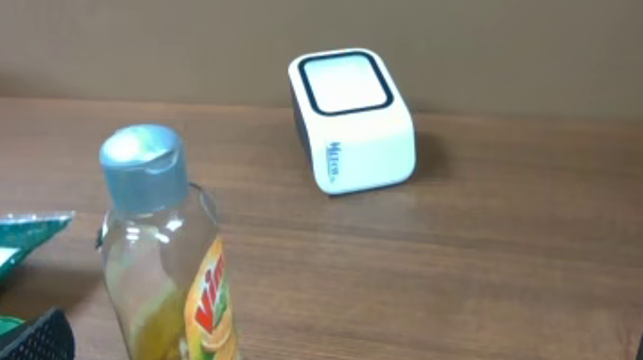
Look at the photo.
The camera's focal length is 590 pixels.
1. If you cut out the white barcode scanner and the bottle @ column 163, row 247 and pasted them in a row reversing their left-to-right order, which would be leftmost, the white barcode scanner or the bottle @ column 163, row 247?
The white barcode scanner.
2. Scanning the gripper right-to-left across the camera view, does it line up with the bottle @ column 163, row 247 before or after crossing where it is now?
After.
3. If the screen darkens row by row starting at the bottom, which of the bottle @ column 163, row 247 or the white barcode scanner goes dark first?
The bottle.
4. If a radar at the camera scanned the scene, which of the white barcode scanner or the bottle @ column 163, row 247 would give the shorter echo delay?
The bottle.
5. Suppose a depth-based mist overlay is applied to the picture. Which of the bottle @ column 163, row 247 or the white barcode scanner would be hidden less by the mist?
The bottle.
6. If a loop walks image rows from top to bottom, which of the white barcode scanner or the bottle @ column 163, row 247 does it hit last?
The bottle.
